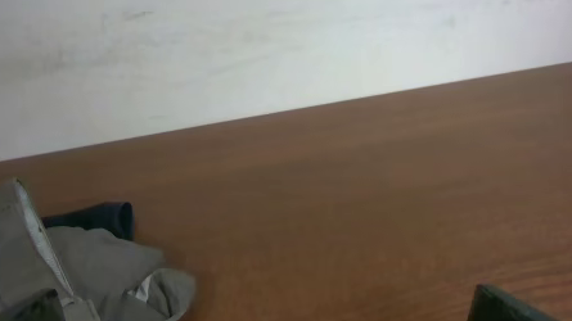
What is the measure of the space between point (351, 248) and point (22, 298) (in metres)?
0.252

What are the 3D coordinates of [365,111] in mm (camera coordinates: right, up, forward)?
(115, 72, 615)

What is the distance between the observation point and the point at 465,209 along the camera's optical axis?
1.310 feet

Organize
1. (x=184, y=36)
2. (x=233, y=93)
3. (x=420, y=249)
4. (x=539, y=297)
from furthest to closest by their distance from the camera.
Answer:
(x=233, y=93), (x=184, y=36), (x=420, y=249), (x=539, y=297)

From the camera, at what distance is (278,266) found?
353 millimetres

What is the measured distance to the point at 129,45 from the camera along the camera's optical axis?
54.7cm

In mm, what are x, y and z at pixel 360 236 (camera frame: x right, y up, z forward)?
(66, -69, 378)

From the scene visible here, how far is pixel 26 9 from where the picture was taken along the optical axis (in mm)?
499

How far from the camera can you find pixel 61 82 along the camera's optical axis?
0.548m

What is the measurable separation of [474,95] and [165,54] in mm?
454

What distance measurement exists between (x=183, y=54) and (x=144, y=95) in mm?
81

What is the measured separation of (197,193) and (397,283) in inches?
9.30

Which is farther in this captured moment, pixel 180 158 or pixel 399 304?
pixel 180 158

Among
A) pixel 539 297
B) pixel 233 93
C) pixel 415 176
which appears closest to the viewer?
pixel 539 297

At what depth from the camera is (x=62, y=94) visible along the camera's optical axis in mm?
555

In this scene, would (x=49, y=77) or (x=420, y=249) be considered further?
(x=49, y=77)

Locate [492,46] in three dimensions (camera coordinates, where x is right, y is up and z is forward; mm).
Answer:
(328, 181, 673)

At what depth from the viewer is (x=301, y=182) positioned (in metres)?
0.462

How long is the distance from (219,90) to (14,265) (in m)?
0.371

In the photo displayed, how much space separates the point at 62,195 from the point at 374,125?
0.405 meters

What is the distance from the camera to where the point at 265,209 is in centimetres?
42.4

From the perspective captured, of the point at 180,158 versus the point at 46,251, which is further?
the point at 180,158

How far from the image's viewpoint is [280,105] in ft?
2.090
